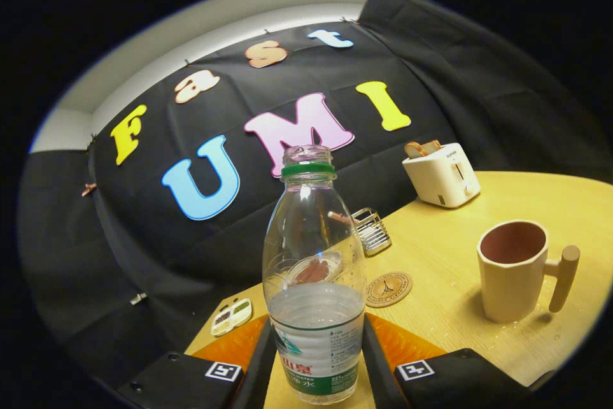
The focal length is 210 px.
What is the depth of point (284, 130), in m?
0.683
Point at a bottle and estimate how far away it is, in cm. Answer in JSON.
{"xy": [312, 245], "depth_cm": 10.1}
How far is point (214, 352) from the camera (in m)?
0.082
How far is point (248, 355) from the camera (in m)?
0.084
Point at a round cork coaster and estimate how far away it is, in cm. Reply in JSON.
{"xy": [389, 288], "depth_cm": 35.5}
